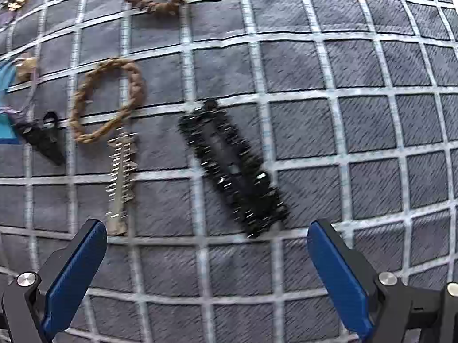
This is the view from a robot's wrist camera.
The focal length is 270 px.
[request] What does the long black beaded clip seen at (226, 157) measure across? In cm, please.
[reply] 2.7
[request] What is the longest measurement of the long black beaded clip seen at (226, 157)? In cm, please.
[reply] 7.9
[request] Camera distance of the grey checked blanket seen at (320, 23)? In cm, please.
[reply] 15.7
